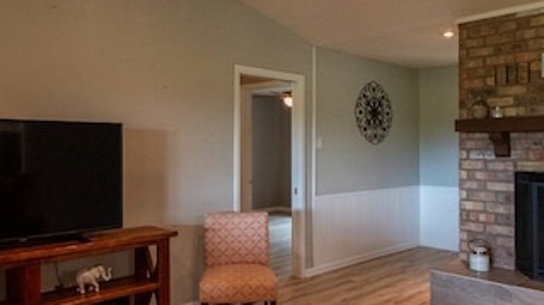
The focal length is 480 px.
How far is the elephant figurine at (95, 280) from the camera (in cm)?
301.6
